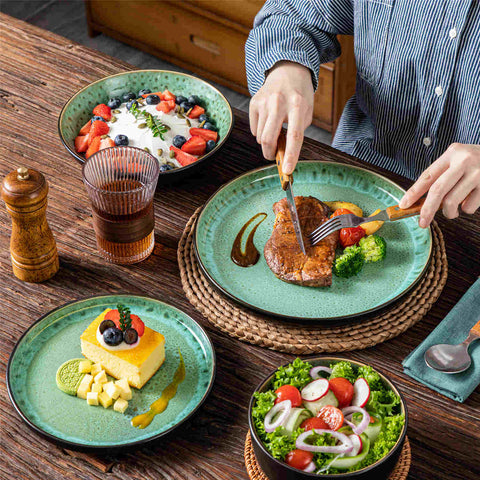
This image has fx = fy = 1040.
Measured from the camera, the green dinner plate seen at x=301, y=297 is 45.0 inches away.
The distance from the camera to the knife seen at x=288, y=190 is 47.1 inches.
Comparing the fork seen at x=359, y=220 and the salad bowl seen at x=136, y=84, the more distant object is the salad bowl.
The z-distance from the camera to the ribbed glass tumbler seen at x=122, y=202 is 44.4 inches.
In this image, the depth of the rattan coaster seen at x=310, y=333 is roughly 43.6 inches.
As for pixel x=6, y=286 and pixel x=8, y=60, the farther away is pixel x=8, y=60.
